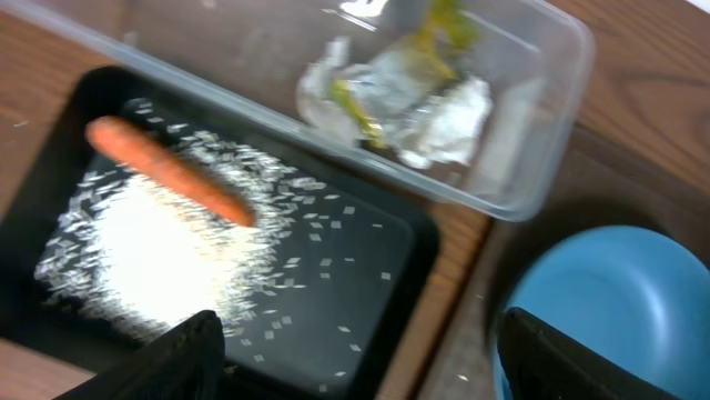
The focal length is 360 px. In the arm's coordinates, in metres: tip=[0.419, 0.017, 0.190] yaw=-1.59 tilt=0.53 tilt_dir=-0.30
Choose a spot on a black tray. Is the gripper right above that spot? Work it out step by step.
Black tray: at (395, 250)
Where the gripper would land: (316, 255)
Error right in the image ≈ 0.065 m
Error up in the image ≈ 0.003 m
Image right, in the arm's axes = (cos(yaw), sin(yaw)) = (cos(-1.59), sin(-1.59)) = (-0.019, -1.000)
Image up, in the arm's axes = (-sin(yaw), cos(yaw)) = (1.000, -0.019)
Move = error right · image right + error up · image up = 0.065 · (-0.019, -1.000) + 0.003 · (1.000, -0.019) = (0.002, -0.065) m
New position = tip + move = (0.419, 0.017) + (0.002, -0.065) = (0.421, -0.048) m
Length of the move = √(0.002² + (-0.065)²) = 0.065 m
Lined up (within 0.02 m)? 0.065 ≥ 0.02, so no
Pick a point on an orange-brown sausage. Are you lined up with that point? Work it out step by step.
Orange-brown sausage: at (114, 137)
Where the gripper would land: (316, 255)
Error right in the image ≈ -0.141 m
Error up in the image ≈ 0.083 m
Image right, in the arm's axes = (cos(yaw), sin(yaw)) = (cos(-1.59), sin(-1.59)) = (-0.019, -1.000)
Image up, in the arm's axes = (-sin(yaw), cos(yaw)) = (1.000, -0.019)
Move = error right · image right + error up · image up = -0.141 · (-0.019, -1.000) + 0.083 · (1.000, -0.019) = (0.086, 0.139) m
New position = tip + move = (0.419, 0.017) + (0.086, 0.139) = (0.505, 0.156) m
Length of the move = √(0.086² + 0.139²) = 0.163 m
Lined up (within 0.02 m)? 0.163 ≥ 0.02, so no
